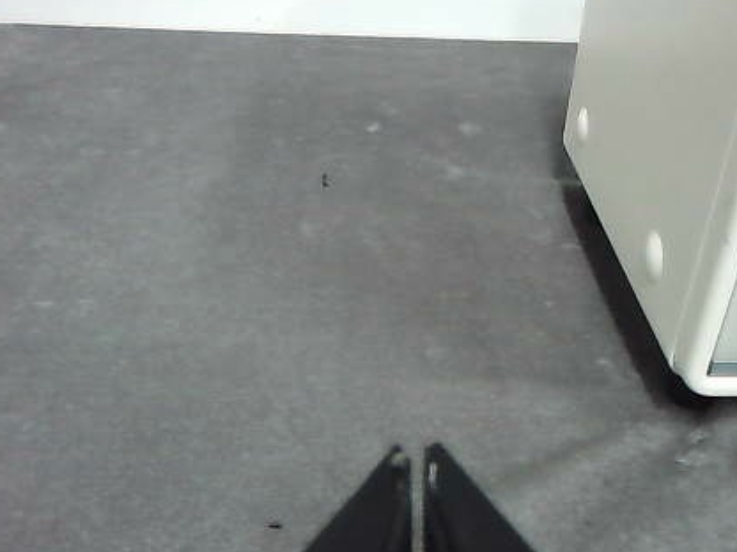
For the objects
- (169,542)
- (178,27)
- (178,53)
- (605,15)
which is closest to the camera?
(169,542)

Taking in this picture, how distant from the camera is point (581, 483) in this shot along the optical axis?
0.893 ft

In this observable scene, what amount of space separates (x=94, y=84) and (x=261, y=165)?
0.181m

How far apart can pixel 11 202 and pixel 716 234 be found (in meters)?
0.351

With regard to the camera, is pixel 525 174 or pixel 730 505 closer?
pixel 730 505

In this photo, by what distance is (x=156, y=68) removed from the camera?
616 mm

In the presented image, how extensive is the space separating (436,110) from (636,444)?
1.064 ft

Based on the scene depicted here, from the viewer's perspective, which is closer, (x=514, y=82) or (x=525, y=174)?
(x=525, y=174)

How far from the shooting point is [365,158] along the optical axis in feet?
1.606

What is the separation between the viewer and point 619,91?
341 millimetres

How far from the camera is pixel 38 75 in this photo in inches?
23.48

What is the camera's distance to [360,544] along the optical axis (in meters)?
0.089

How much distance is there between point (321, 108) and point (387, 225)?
0.539 ft

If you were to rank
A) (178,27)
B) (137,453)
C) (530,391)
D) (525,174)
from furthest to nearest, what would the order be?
(178,27)
(525,174)
(530,391)
(137,453)

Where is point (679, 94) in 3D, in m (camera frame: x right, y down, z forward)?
(0.108, -0.063, 0.274)

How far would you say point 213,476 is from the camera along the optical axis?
276 millimetres

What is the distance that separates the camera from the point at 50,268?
384 millimetres

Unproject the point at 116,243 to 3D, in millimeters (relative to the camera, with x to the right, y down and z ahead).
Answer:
(-123, -16, 403)

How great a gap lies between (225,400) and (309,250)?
112 millimetres

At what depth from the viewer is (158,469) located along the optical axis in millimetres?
279

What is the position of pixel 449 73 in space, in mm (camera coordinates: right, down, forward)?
(62, -157, 618)

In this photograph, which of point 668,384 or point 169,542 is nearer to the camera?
point 169,542
